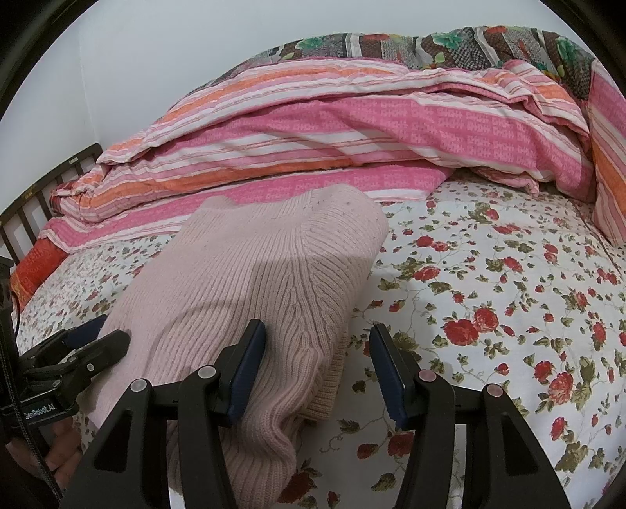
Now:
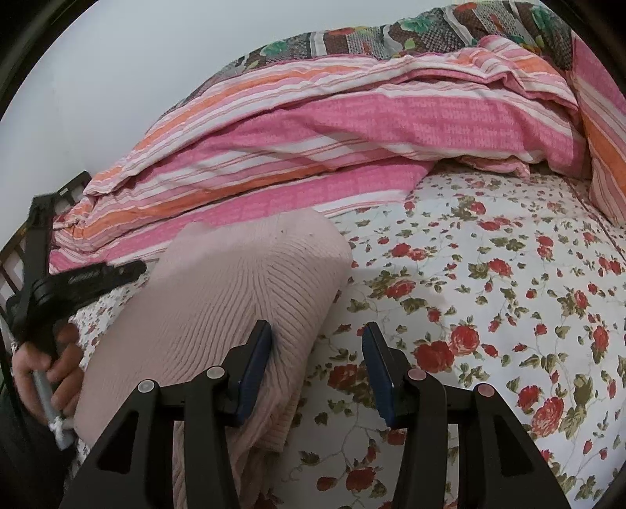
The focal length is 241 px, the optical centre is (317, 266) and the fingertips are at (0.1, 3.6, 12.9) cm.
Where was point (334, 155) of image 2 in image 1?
[363, 150]
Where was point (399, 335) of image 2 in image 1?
[429, 312]
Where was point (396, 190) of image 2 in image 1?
[418, 190]
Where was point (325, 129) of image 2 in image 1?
[359, 124]
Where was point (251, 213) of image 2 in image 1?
[276, 195]
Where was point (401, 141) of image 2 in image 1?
[427, 146]
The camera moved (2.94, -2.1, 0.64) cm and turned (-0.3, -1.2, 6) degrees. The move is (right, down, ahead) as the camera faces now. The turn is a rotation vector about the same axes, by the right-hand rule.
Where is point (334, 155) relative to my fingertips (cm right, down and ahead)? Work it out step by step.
In image 1: (363, 150)
Lens distortion: too large to triangulate
Depth ≈ 28.7 cm
Right of the camera ≈ 2.2 cm
Down from the camera ≈ -14.3 cm
Offset = (right, down, depth) - fingertips = (2.2, -14.3, 28.7) - (0.1, 3.6, 12.9) = (2.1, -17.9, 15.8) cm
Between the fingers? no
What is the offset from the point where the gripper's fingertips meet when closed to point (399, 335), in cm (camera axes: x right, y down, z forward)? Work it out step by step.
In image 1: (429, 312)
Lens distortion: too large to triangulate
Depth ≈ 13.9 cm
Right of the camera ≈ 5.1 cm
Down from the camera ≈ 4.3 cm
Offset = (right, down, depth) - fingertips = (5.1, 4.3, 13.9) - (0.1, 3.6, 12.9) = (5.0, 0.7, 1.0) cm
Between the fingers? maybe
